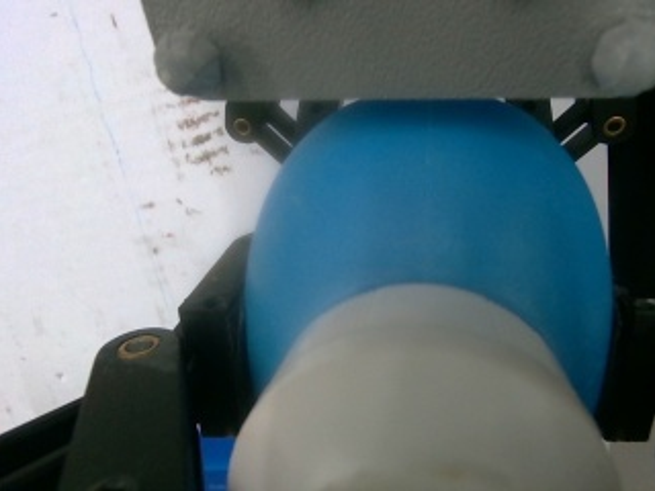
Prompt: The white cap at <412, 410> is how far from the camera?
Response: 0.05 metres.

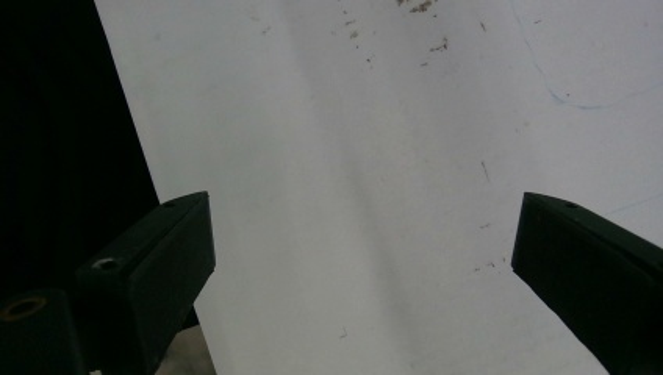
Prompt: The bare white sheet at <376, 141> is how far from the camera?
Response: 0.25 metres.

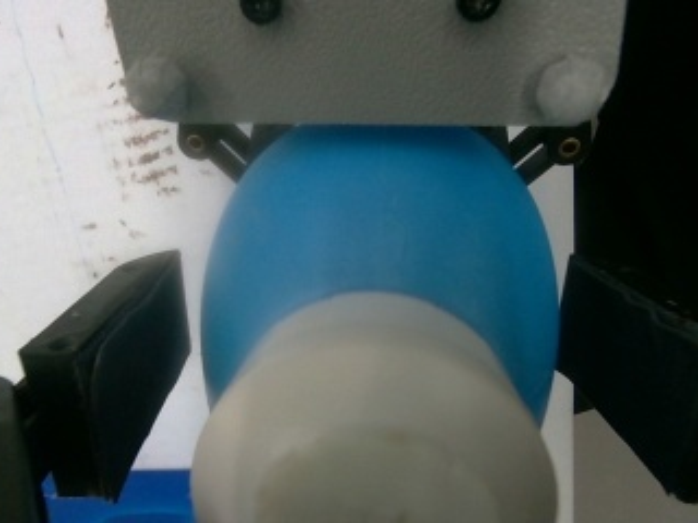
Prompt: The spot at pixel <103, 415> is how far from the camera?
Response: 0.07 metres.

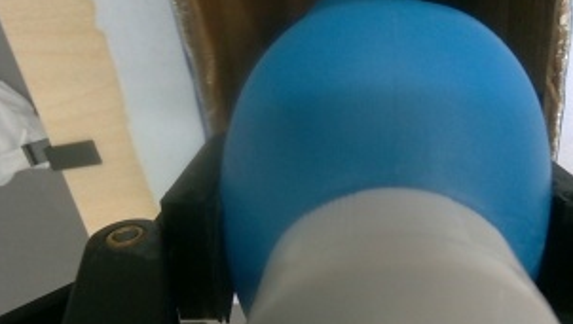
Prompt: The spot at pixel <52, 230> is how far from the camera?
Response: 1.23 metres.

